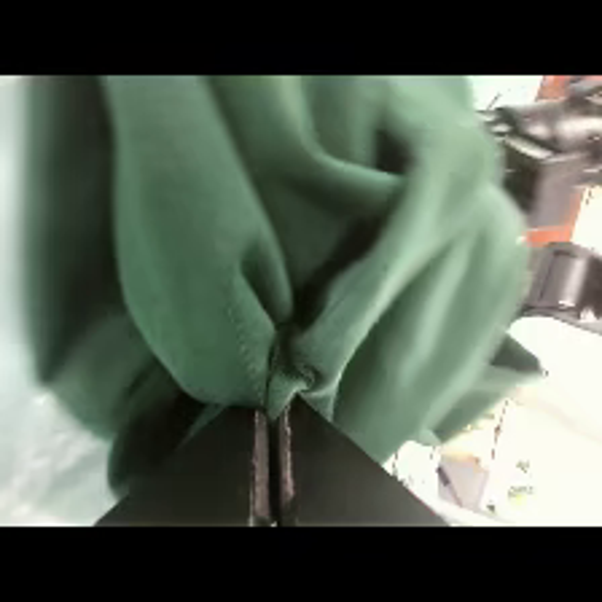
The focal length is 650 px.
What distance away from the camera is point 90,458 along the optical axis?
0.247 metres

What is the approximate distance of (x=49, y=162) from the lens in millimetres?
176

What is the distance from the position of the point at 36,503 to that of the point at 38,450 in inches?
0.88

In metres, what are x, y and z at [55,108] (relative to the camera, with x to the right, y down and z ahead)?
(-0.060, -0.054, 0.171)

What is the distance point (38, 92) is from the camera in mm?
168

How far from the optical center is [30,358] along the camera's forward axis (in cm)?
20.1

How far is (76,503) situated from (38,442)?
4.1 cm

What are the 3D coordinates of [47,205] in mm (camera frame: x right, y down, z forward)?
(-65, -30, 181)

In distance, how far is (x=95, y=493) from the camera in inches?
10.11

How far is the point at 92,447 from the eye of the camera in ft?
0.807

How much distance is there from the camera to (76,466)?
9.48 inches

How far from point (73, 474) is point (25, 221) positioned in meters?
0.106

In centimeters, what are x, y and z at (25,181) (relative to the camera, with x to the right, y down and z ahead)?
(-6.9, -3.5, 17.5)

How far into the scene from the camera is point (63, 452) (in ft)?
0.760

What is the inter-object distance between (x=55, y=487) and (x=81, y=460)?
0.014m

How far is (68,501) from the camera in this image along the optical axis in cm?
24.3
